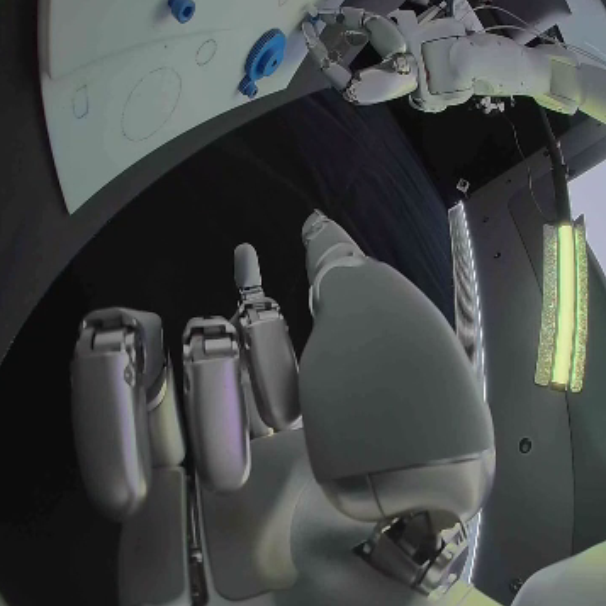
Compute the depth of point (511,223) in camera coordinates. Measure in feet. Answer in JSON.

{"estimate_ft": 5.2}

I need the actual distance from point (464,252) to point (511,223), not the on-screen one. Measure in feet. Answer in JSON.

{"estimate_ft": 1.8}

So how far is point (474,296) from point (223,55) (feet)? Answer in JSON.

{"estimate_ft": 6.8}

Point (457,143) — depth (feet)? Answer in JSON.

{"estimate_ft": 6.4}

Which sits closer to the camera, point (464,252) or point (404,253), in this frame? Answer in JSON.

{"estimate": "point (404,253)"}

If I'm looking through this camera, how far away is point (223,55) (feet)? Answer in JSON.

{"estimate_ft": 0.5}

